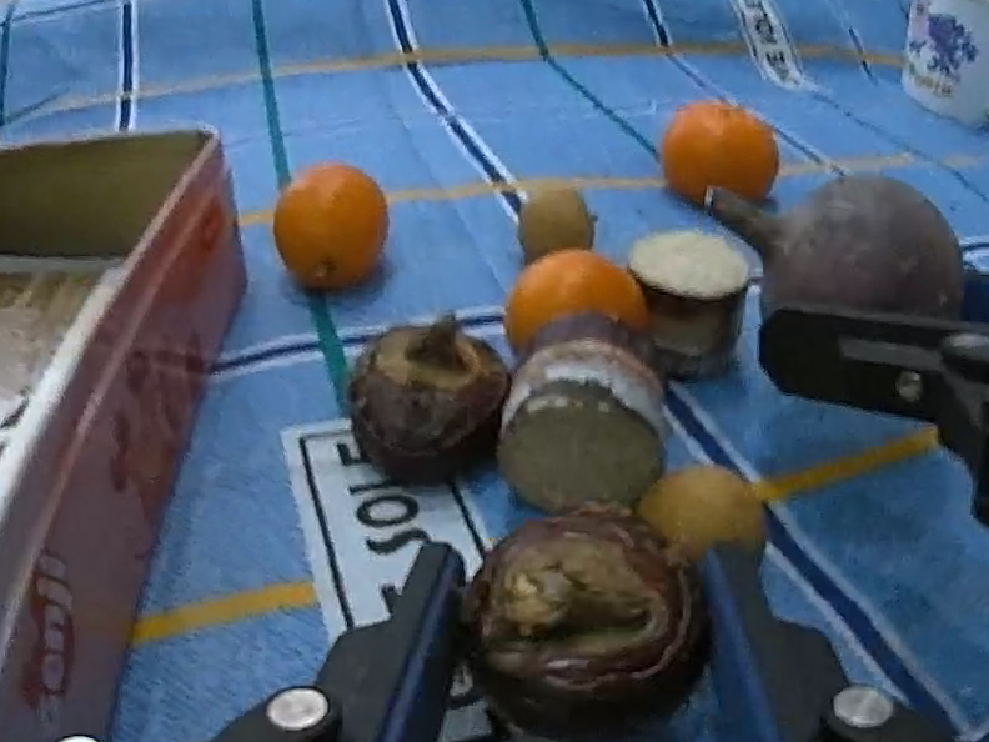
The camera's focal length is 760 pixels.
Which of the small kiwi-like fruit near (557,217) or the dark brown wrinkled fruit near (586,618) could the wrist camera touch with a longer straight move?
the small kiwi-like fruit
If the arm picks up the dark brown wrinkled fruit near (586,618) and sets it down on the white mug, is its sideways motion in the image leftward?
no
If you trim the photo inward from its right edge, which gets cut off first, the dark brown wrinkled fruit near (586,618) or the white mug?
the white mug
